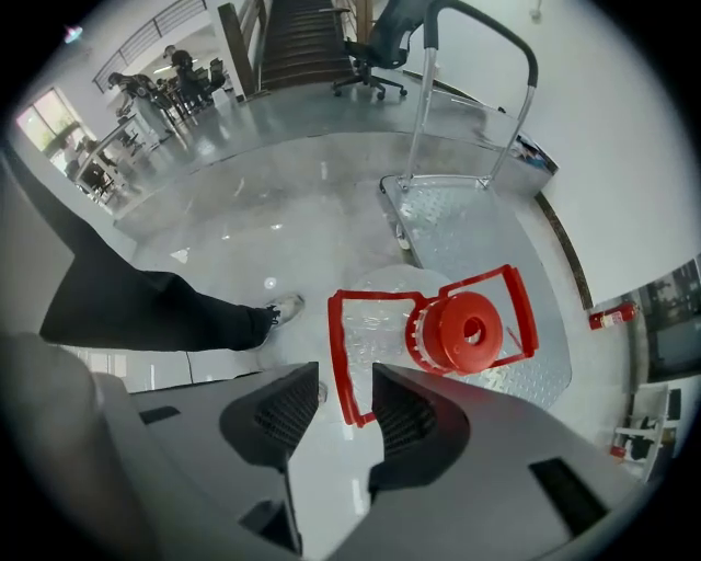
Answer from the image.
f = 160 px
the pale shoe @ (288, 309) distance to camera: 23.1 inches.
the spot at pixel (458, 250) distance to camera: 19.2 inches.
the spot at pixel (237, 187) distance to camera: 29.1 inches.
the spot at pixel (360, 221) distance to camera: 29.8 inches.
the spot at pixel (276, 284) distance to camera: 26.2 inches.
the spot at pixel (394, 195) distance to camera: 22.7 inches.
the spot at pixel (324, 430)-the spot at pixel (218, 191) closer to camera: The spot at pixel (324, 430).
